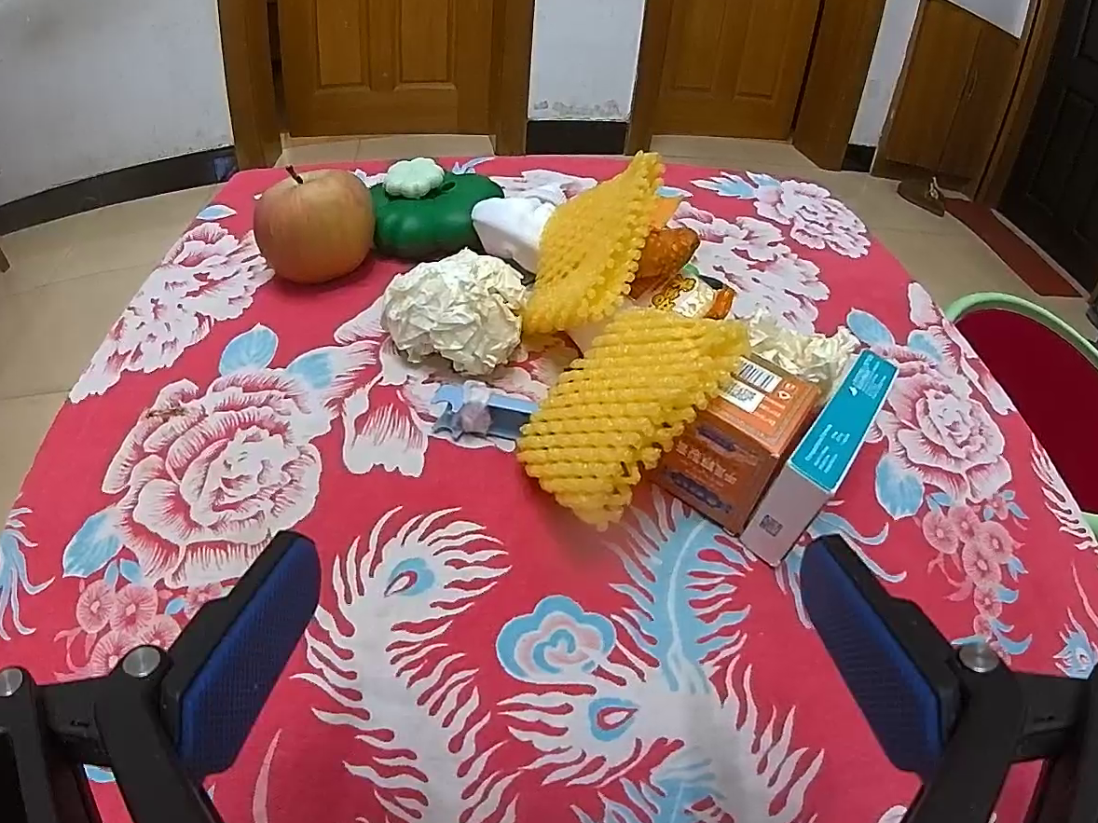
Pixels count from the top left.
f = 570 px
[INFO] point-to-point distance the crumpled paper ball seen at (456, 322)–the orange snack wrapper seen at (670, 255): 4 in
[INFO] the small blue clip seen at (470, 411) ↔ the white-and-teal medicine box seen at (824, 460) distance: 5 in
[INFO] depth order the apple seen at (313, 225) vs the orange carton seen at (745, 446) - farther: The apple
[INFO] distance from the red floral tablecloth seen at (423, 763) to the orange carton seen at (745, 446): 6 in
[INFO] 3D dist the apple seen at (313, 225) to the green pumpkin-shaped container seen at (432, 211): 3 in
